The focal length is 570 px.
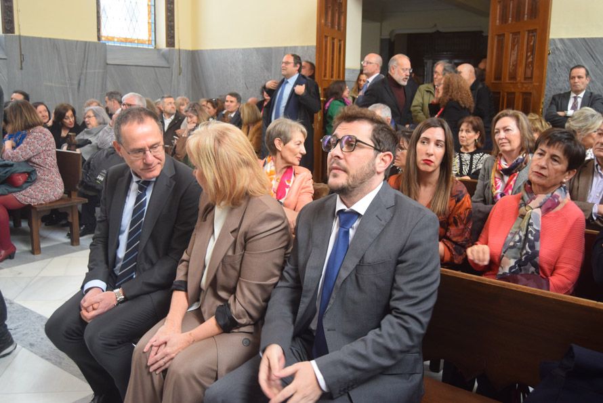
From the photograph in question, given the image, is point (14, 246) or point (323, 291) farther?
point (14, 246)

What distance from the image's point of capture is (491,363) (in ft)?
6.96

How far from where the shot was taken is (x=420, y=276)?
1.94 metres

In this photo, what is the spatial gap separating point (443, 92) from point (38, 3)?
709 cm

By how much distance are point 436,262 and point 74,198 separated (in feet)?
15.4

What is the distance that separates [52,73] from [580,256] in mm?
9191

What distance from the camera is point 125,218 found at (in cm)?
288

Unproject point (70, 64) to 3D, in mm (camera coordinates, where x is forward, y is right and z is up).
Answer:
(9695, -3970, 2348)

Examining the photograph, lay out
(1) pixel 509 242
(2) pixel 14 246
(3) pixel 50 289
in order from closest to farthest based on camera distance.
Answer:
(1) pixel 509 242
(3) pixel 50 289
(2) pixel 14 246

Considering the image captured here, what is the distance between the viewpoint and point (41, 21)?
9273 mm

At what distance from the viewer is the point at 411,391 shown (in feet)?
6.44

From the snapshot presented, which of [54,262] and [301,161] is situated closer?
[54,262]

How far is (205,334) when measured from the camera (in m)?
2.31

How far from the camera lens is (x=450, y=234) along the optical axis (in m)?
2.88

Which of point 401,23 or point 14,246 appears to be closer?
point 14,246

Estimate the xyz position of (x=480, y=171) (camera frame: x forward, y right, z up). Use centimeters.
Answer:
(425, 134, 22)

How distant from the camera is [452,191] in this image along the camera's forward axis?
2.98 metres

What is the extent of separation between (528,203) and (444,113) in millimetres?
3012

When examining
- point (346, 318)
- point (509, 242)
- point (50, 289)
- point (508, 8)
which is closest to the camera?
point (346, 318)

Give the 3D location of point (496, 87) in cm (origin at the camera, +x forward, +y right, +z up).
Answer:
(697, 241, 141)

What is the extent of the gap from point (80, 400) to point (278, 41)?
25.8 feet

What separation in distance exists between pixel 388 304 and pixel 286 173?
6.84ft

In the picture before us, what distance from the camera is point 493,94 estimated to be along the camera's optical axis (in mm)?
7039
